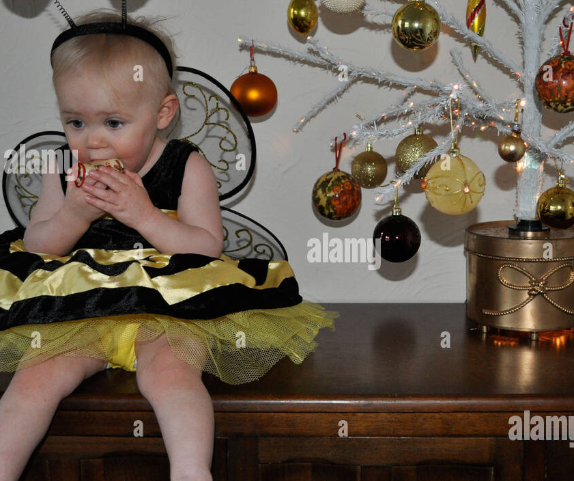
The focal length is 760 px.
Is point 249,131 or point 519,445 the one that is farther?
point 249,131

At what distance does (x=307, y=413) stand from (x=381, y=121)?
659 mm

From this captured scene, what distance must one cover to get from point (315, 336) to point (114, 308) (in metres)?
0.37

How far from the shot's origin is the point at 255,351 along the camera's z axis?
45.8 inches

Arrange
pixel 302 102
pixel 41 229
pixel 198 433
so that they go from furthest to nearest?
pixel 302 102
pixel 41 229
pixel 198 433

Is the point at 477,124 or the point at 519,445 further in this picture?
the point at 477,124

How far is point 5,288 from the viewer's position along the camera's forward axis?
1137 mm

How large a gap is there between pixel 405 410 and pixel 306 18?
0.71 m

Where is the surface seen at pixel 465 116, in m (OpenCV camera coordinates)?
(0.34, -0.23, 1.43)

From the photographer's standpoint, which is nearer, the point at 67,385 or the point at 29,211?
the point at 67,385

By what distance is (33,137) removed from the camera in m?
1.41

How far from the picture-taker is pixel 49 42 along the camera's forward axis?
150 cm

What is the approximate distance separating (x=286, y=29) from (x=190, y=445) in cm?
84

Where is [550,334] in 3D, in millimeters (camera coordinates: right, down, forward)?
(450, 160, 1267)

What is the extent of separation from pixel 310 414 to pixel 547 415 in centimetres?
32

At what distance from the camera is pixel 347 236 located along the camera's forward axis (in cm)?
153

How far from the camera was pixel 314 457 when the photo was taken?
1.05 metres

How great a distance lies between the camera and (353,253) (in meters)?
1.54

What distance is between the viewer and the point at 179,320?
1.12 m

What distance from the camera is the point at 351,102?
4.87 ft

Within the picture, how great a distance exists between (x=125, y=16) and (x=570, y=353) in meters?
0.87

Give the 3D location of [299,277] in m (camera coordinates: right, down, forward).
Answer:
(0.03, 0.08, 1.55)

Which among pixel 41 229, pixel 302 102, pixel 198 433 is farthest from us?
pixel 302 102
